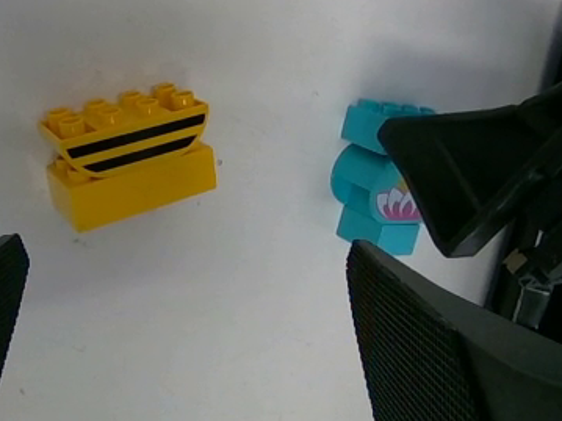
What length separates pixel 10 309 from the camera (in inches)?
5.33

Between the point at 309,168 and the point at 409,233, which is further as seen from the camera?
the point at 409,233

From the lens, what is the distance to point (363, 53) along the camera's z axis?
326mm

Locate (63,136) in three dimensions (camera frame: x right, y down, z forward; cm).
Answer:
(-8.0, -2.7, 21.8)

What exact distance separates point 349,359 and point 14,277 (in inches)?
12.10

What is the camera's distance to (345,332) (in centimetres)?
40.2

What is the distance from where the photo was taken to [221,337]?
1.109 ft

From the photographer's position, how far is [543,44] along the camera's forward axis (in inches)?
16.50

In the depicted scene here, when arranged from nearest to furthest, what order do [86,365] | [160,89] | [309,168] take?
[160,89] < [86,365] < [309,168]

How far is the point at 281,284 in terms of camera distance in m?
0.351

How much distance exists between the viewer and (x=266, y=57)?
0.948ft

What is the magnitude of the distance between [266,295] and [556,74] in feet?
0.850

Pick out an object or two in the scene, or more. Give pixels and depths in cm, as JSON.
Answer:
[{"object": "yellow lego", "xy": [130, 157], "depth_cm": 23.0}]

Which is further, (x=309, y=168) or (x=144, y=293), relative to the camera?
(x=309, y=168)

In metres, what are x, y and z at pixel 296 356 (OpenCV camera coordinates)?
(0.009, 0.088, 0.383)

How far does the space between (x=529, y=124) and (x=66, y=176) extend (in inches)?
6.89

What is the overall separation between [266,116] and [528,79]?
21.3 cm

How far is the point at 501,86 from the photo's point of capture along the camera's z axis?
408mm
